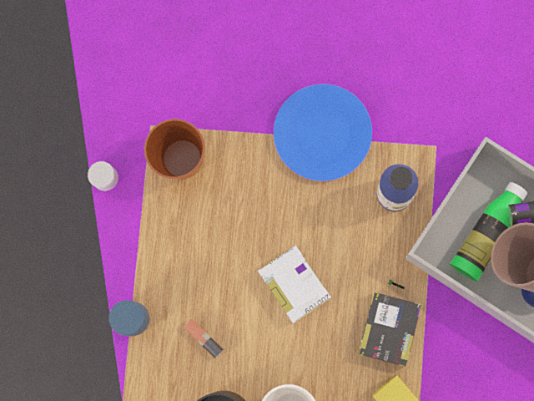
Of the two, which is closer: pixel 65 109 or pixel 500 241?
pixel 500 241

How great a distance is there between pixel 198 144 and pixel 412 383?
0.47m

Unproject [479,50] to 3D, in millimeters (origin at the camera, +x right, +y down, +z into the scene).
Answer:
(319, -225, 1636)

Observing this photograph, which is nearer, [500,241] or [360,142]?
[500,241]

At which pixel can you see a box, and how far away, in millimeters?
(390, 329), 1558 millimeters

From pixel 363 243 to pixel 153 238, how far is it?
0.31 m

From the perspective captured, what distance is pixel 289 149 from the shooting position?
1620mm

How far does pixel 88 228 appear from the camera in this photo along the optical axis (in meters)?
2.47

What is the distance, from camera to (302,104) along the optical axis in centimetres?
163.0

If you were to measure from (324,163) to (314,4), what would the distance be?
247 mm

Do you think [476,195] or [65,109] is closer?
[476,195]

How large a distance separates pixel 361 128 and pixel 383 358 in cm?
34.0

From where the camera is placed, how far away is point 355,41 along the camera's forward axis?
1649 millimetres

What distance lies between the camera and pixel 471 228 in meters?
1.60

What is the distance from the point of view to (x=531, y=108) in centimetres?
161.9

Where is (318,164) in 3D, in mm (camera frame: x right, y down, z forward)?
(76, -53, 1618)

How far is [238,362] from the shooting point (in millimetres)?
1593

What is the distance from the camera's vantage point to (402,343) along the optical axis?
1.55m
